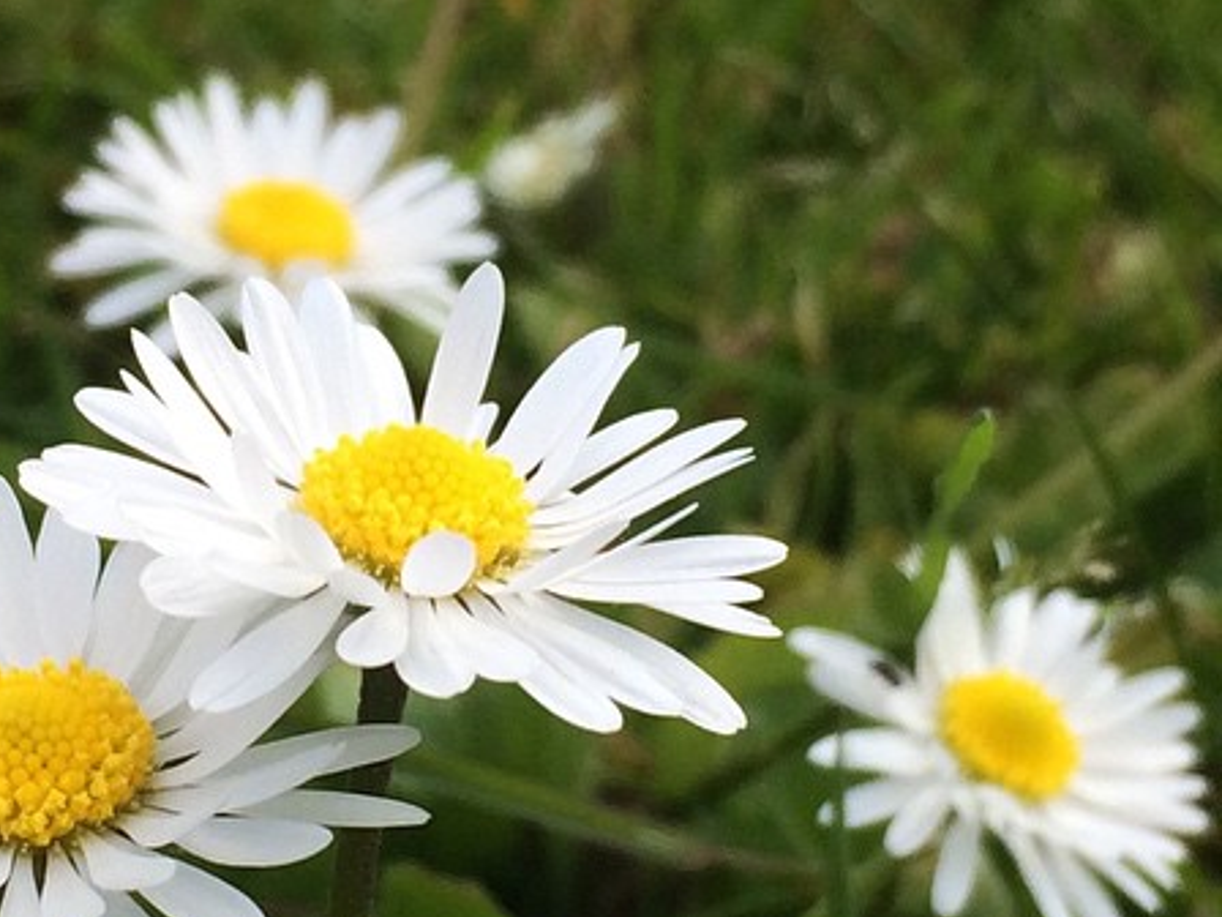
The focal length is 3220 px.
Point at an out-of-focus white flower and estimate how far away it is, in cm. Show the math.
Location: (268, 208)
Edge pixels: (66, 203), (481, 214)
Size in the image = √((481 − 66)² + (214 − 203)²) = 415 px
Real size ≈ 2.2 cm
Depth = focal length × real size ÷ size in the image = 3220 × 2.2 ÷ 415 = 17.1 cm
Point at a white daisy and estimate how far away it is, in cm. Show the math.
Location: (410, 506)
Edge pixels: (28, 462), (754, 593)
Size in the image = √((754 − 28)² + (593 − 462)²) = 738 px
Real size ≈ 2.3 cm
Depth = focal length × real size ÷ size in the image = 3220 × 2.3 ÷ 738 = 10.0 cm
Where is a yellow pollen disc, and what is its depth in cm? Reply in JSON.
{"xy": [36, 751], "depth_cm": 10.1}
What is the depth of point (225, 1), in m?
0.219
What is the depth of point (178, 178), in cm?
17.6
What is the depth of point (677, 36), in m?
0.220
